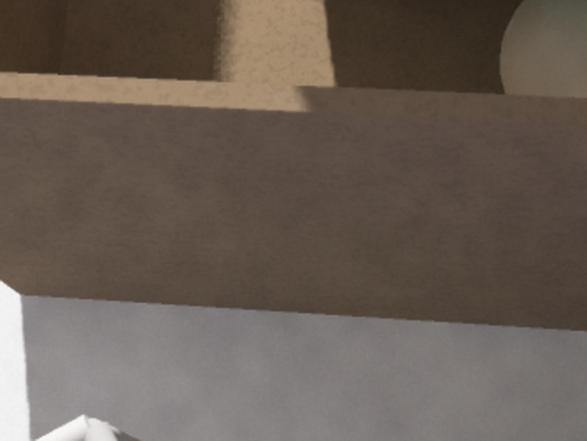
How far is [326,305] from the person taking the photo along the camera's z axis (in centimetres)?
45.8

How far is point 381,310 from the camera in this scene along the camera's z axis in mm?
459

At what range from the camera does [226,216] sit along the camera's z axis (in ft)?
1.14

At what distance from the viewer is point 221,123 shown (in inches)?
10.82

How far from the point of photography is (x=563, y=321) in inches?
17.75
